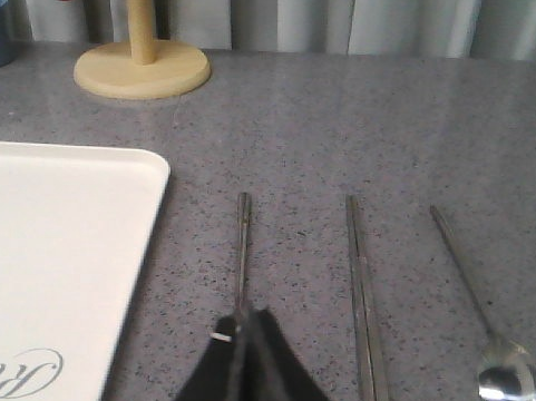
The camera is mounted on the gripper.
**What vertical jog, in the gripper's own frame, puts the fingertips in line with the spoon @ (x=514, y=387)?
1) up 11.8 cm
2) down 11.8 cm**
2

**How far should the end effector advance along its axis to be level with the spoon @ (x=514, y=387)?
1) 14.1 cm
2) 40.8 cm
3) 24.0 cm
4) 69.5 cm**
1

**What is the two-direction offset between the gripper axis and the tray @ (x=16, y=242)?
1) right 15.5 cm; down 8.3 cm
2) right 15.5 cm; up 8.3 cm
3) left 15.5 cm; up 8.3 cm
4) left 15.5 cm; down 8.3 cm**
4

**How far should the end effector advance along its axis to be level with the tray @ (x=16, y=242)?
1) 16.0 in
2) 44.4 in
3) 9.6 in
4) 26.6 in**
3

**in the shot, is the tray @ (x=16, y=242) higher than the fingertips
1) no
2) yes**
2

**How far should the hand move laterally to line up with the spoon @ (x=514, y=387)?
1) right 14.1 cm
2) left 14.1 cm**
1

